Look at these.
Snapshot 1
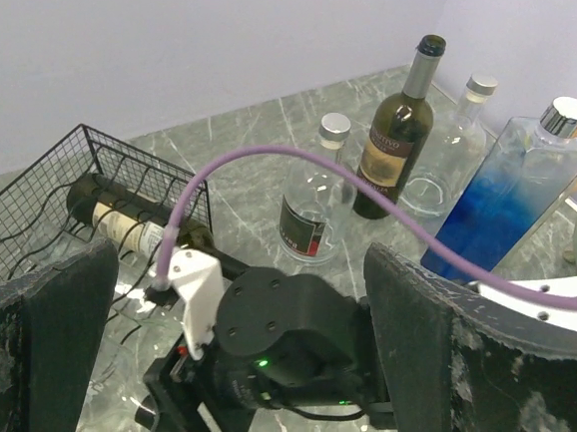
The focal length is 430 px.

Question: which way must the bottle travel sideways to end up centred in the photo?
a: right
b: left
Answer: b

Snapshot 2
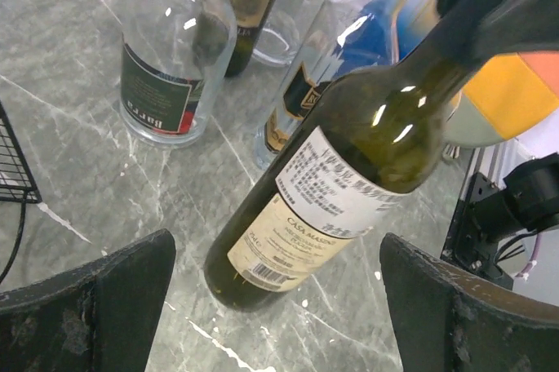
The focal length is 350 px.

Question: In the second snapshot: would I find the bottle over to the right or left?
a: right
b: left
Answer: b

